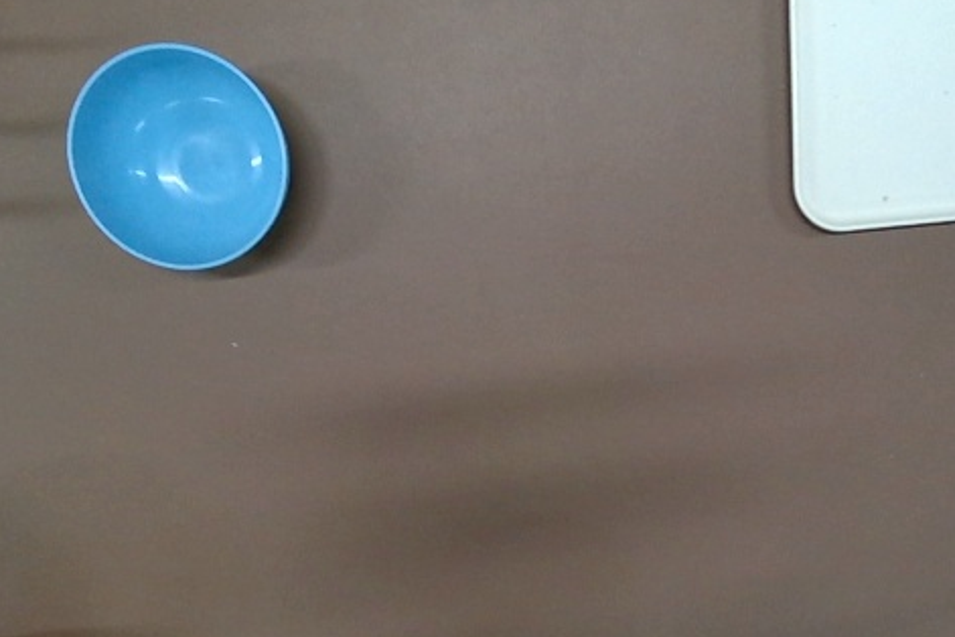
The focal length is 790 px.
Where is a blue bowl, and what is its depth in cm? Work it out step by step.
Location: (179, 161)
Edges: (102, 230), (252, 81)
Apparent size = sqrt((252 - 102)^2 + (230 - 81)^2) = 211 px
Physical size: about 13.4 cm
Depth = focal length * physical size / apparent size = 790 * 13.4 / 211 = 50.2 cm
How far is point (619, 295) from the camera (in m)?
0.556
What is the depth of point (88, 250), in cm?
54.2
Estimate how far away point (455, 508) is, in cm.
59.0
